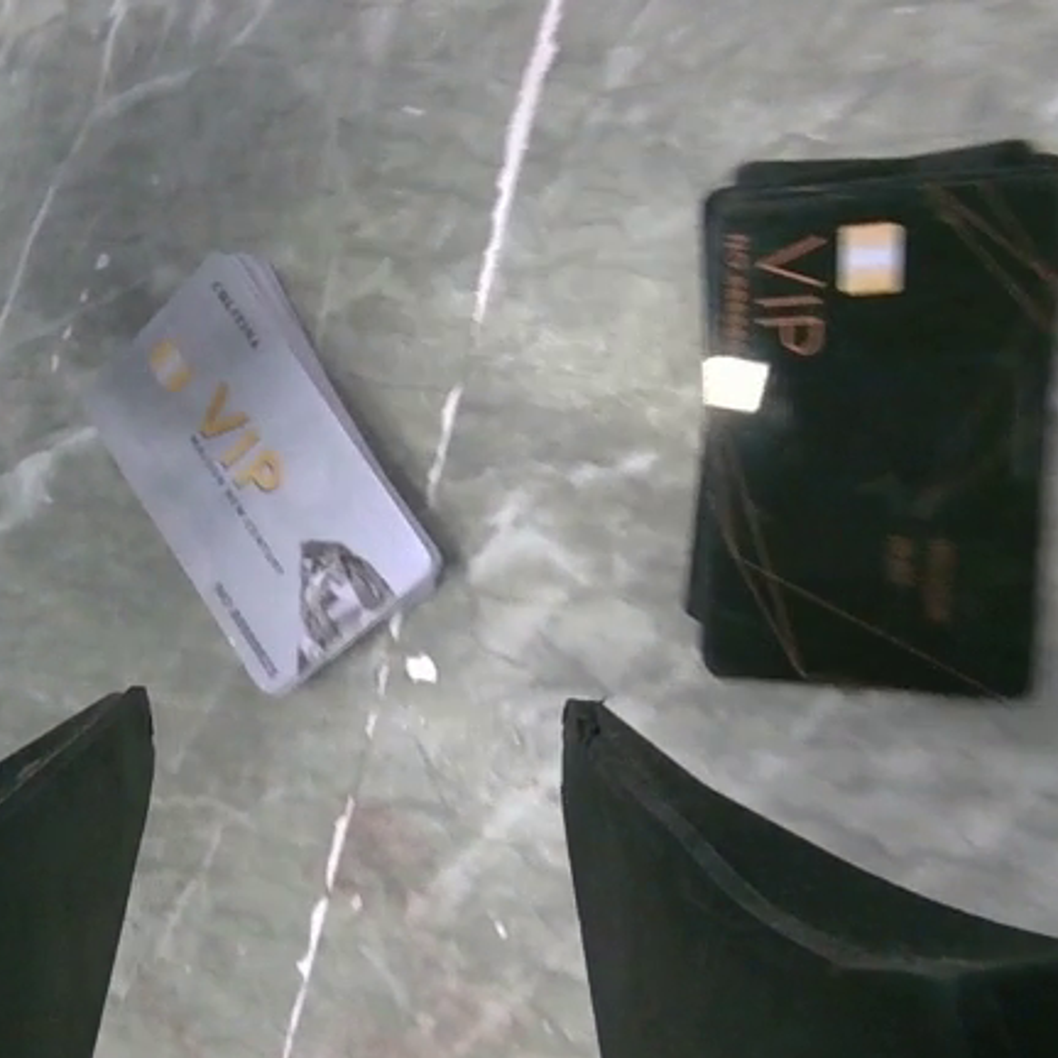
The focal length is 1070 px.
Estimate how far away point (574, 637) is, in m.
0.220
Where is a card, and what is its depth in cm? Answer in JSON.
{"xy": [304, 549], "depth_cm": 23.4}
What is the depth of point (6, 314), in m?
0.279
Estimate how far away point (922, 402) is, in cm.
17.9
